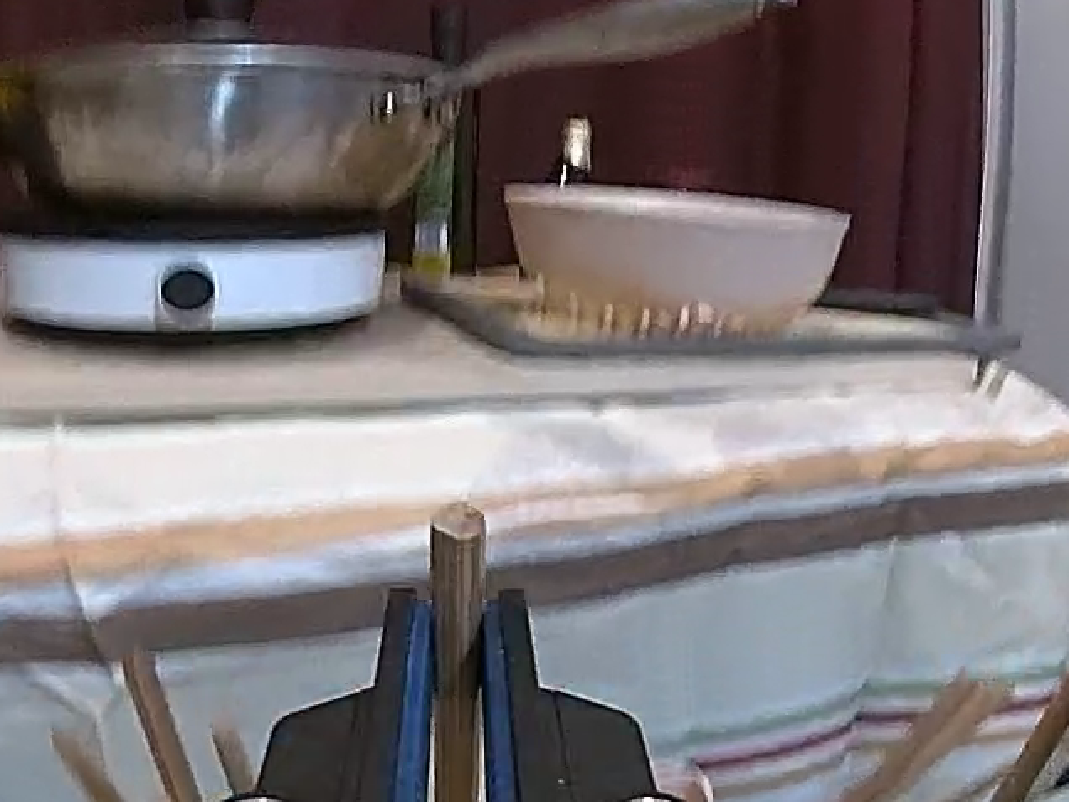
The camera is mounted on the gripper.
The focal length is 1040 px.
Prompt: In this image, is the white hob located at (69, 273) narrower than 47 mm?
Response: no

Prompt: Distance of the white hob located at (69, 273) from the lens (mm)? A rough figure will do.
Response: roughly 547 mm

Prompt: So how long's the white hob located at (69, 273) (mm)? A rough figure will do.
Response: roughly 233 mm

